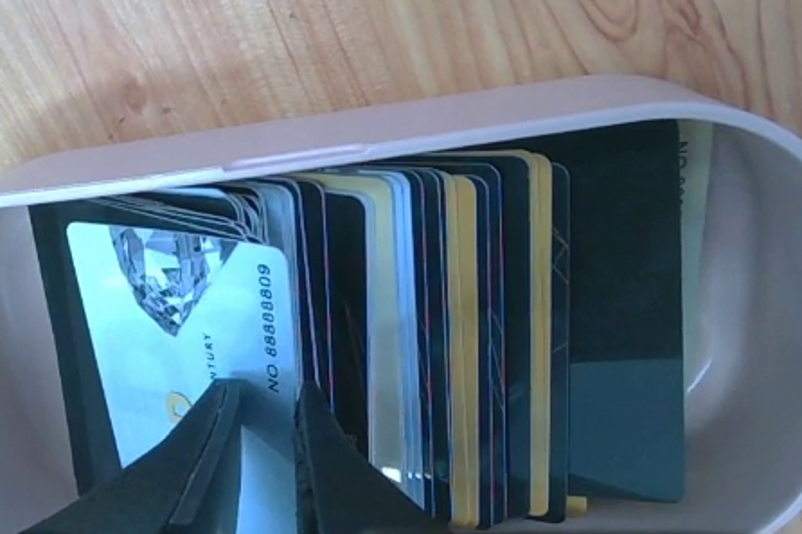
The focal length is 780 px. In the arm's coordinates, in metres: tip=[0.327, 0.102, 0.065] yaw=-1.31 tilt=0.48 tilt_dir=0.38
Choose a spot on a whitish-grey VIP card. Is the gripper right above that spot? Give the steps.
Whitish-grey VIP card: pixel (184, 292)
Spot straight below the gripper: (285, 302)
Gap right in the image ≈ -0.017 m
Gap up in the image ≈ 0.019 m
Image right, in the arm's axes = (cos(yaw), sin(yaw)) = (cos(-1.31), sin(-1.31)) = (0.258, -0.966)
Image up, in the arm's axes = (-sin(yaw), cos(yaw)) = (0.966, 0.258)
Move = gap right × image right + gap up × image up = -0.017 × (0.258, -0.966) + 0.019 × (0.966, 0.258) = (0.014, 0.021) m
Goal = tip + move = (0.327, 0.102) + (0.014, 0.021) = (0.341, 0.123) m
Distance to move = √(0.014² + 0.021²) = 0.025 m
Lined up (within 0.02 m)? 0.025 ≥ 0.02, so no
